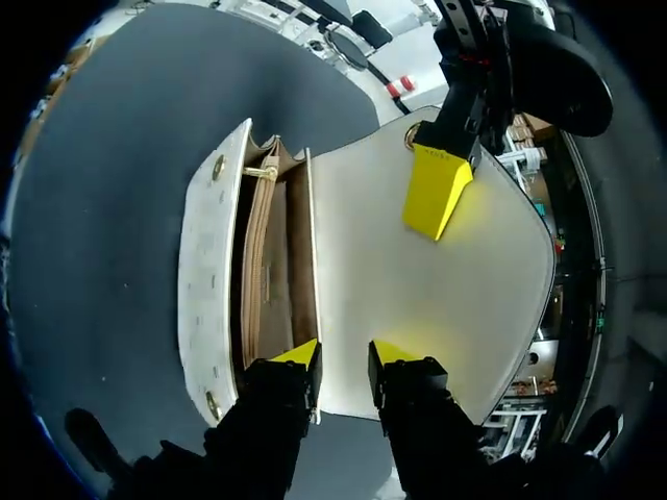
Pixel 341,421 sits 31.3 cm from the camera.
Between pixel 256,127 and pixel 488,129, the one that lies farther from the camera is pixel 256,127.
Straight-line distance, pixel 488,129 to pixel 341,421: 43.7 cm.
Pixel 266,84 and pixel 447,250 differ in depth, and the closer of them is pixel 447,250.
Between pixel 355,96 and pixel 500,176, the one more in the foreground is pixel 500,176.
